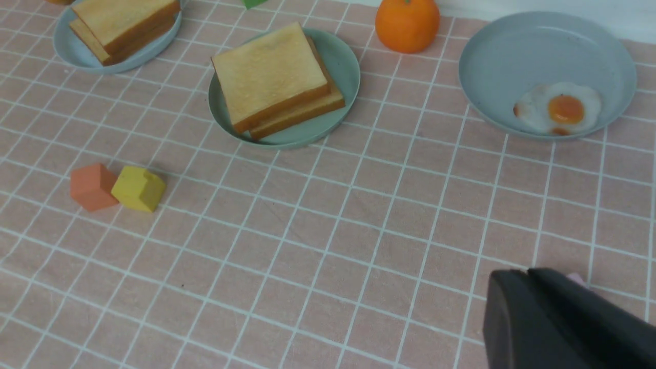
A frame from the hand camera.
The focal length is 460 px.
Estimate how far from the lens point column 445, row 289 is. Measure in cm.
43.3 centimetres
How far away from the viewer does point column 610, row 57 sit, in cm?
52.5 centimetres
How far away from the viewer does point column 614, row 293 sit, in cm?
40.8 centimetres
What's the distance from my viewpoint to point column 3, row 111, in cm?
65.3 centimetres
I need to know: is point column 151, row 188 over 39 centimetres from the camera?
Yes
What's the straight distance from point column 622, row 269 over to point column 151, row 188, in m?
0.475 metres
